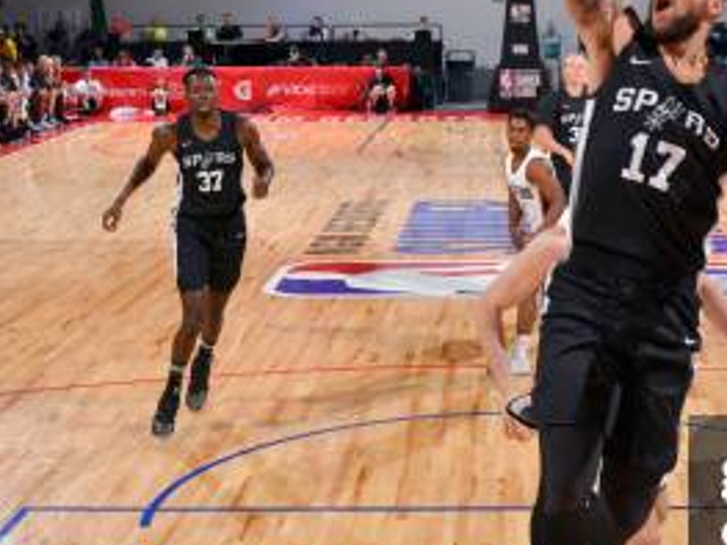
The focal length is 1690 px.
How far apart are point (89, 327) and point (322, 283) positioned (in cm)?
220

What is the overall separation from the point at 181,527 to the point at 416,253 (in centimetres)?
755

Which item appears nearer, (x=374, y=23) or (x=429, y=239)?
(x=429, y=239)

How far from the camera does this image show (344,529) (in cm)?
748

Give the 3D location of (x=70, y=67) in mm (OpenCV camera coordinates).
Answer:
(-5008, -3515, 29875)

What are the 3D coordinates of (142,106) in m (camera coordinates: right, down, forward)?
(-3.68, -2.78, 29.00)

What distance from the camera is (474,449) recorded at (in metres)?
8.74

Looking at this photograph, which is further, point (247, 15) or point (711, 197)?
point (247, 15)

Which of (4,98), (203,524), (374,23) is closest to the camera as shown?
(203,524)

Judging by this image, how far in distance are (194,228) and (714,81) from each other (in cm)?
499

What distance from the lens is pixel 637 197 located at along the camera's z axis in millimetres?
4443

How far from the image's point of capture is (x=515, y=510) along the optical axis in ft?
25.2

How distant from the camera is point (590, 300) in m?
4.51

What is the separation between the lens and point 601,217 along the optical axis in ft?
14.8

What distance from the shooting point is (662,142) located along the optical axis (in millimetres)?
4393

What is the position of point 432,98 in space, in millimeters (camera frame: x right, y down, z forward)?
(1263, -3167, 30875)

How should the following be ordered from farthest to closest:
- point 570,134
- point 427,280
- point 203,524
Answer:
point 427,280 → point 570,134 → point 203,524

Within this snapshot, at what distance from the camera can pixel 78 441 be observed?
9.09 m

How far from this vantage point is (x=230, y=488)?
816 centimetres

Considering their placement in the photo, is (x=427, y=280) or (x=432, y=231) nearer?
(x=427, y=280)

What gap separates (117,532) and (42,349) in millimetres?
4148

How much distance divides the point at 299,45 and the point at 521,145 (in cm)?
2186

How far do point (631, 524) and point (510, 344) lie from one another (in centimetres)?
670
